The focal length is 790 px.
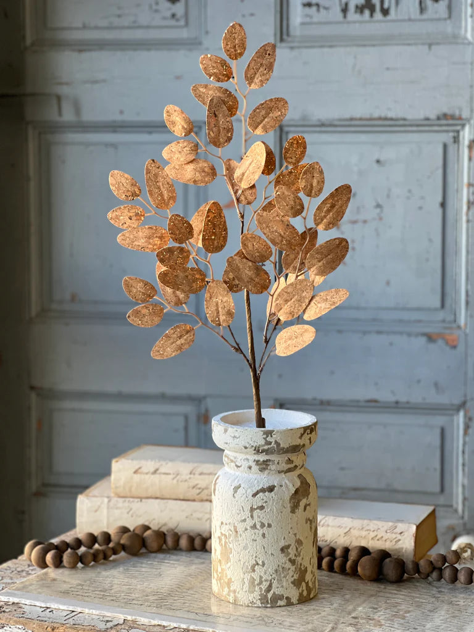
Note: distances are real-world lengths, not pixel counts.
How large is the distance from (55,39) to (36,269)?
22.7 inches

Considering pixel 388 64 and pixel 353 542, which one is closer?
pixel 353 542

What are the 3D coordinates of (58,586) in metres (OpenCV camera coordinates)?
(-0.20, 0.31, 0.90)

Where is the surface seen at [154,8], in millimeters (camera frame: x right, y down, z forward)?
(-200, -744, 1914)

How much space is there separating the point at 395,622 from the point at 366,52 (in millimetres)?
1382

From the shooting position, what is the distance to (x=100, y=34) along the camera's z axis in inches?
76.5

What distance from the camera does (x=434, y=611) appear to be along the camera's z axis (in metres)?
0.83

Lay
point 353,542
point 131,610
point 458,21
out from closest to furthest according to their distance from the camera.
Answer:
point 131,610
point 353,542
point 458,21

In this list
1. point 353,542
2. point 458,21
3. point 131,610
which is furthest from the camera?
point 458,21

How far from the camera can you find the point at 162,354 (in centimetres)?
86

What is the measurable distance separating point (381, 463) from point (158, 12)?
1207 mm

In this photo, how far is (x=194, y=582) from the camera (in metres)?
0.91

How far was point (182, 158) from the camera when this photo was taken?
0.87 metres

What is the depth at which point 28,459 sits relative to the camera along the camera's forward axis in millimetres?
2049

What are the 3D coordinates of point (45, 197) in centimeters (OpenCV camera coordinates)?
(-49, -30, 201)

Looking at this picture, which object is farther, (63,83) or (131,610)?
(63,83)

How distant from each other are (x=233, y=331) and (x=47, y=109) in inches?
28.7

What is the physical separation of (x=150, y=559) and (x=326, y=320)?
0.98 m

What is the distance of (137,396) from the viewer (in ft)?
6.52

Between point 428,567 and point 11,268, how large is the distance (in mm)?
1440

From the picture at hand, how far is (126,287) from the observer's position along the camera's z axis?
0.88 metres

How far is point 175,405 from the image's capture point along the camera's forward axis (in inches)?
77.6
